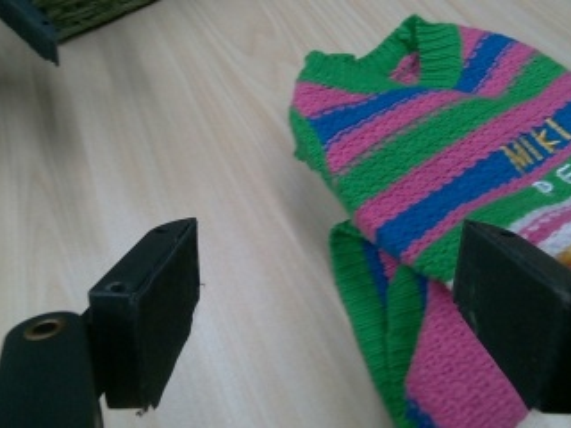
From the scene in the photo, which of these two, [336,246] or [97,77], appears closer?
[336,246]

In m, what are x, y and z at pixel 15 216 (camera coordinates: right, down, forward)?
(-0.170, 0.002, 0.243)

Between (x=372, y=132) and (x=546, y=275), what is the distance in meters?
0.11

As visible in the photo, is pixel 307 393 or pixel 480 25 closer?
pixel 307 393

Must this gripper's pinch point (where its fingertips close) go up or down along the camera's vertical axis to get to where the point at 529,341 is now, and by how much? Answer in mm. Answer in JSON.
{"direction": "down", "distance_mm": 17}

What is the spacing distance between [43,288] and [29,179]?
0.272ft

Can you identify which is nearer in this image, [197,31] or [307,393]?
[307,393]

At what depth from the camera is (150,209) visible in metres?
0.23

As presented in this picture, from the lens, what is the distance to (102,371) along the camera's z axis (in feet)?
0.22

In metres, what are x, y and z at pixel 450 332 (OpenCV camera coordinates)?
(0.061, 0.044, 0.141)

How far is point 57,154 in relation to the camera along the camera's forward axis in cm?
26.2

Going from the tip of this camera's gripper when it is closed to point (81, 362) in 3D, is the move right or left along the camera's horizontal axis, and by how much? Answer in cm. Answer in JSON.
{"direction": "left", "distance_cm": 3.8}

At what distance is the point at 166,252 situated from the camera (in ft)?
0.26

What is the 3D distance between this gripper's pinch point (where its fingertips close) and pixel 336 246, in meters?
0.08

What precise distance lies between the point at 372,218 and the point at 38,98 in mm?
275

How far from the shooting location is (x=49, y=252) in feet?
0.74

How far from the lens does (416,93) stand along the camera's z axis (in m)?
0.18

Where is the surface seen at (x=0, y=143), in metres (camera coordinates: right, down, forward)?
(-0.203, -0.050, 0.277)

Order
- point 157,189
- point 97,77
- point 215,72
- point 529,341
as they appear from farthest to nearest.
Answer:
point 97,77, point 215,72, point 157,189, point 529,341

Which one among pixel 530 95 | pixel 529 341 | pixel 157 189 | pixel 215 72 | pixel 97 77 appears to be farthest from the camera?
pixel 97 77

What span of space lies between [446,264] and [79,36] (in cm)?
33.4

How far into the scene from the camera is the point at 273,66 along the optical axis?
0.26 m

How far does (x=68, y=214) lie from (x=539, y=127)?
257 mm

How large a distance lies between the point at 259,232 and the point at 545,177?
0.438ft

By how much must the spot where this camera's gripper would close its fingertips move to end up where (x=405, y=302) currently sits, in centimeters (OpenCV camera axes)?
(4.2, 3.2, 5.5)

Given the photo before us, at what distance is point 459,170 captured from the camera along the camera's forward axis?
16.4cm

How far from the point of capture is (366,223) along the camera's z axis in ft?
0.51
